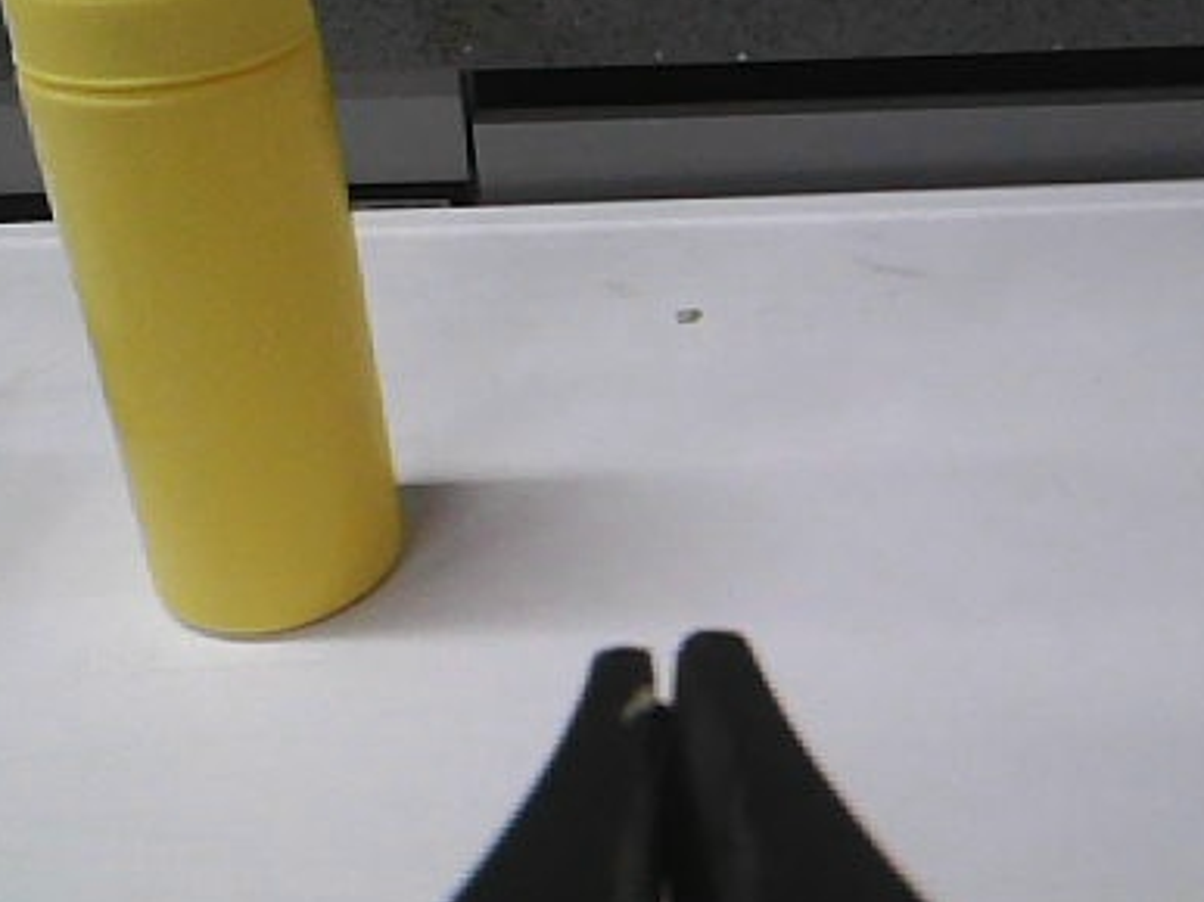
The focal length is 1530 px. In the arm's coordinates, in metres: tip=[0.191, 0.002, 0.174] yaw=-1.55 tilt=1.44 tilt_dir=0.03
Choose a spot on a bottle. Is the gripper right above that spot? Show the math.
Bottle: at (157, 1)
Going straight down, the gripper lands: below the picture
Gap right in the picture ≈ -0.103 m
Gap up in the picture ≈ 0.205 m
Picture right, in the arm's axes = (cos(yaw), sin(yaw)) = (cos(-1.55), sin(-1.55)) = (0.021, -1.000)
Picture up, in the arm's axes = (-sin(yaw), cos(yaw)) = (1.000, 0.021)
Move = gap right · picture right + gap up · picture up = -0.103 · (0.021, -1.000) + 0.205 · (1.000, 0.021) = (0.203, 0.107) m
Target = tip + move = (0.191, 0.002) + (0.203, 0.107) = (0.394, 0.109) m
Length of the move = √(0.203² + 0.107²) = 0.229 m
Lined up (within 0.02 m)? 0.229 ≥ 0.02, so no
